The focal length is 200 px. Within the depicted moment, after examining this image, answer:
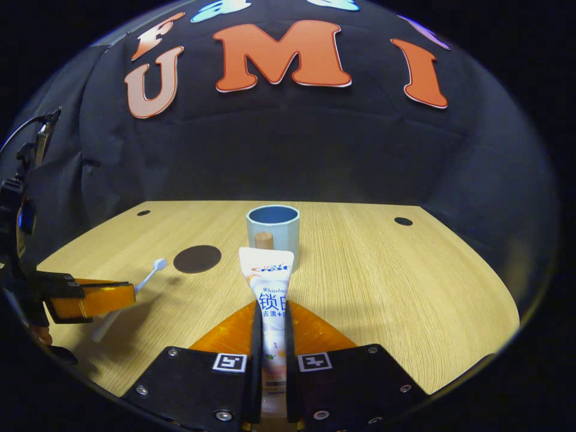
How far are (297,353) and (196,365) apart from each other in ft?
0.163

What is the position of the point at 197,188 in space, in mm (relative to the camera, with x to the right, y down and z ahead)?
(-323, -122, 658)

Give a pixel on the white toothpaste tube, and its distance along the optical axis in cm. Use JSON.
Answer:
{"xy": [268, 284], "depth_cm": 14.0}

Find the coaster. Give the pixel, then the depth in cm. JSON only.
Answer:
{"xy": [197, 258], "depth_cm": 34.3}

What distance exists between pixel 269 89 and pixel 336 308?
0.583 meters

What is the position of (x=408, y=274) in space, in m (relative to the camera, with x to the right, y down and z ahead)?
(0.216, 0.108, 0.289)

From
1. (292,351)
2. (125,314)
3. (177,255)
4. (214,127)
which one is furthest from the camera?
(214,127)

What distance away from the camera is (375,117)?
44.5 cm

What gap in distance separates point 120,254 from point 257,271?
43.1cm

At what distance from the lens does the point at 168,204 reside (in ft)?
2.197

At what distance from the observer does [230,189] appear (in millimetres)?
645

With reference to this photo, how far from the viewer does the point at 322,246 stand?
0.386m

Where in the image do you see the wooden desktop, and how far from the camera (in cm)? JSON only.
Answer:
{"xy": [401, 294], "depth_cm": 24.7}

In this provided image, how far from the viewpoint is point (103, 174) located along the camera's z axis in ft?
1.660

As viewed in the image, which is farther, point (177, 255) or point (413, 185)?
point (413, 185)

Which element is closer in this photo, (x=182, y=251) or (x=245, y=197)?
(x=182, y=251)

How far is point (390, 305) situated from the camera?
0.228 metres

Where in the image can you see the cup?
(274, 230)

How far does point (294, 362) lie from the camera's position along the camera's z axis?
0.066 meters

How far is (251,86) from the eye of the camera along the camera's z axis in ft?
1.442

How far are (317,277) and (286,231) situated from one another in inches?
4.25
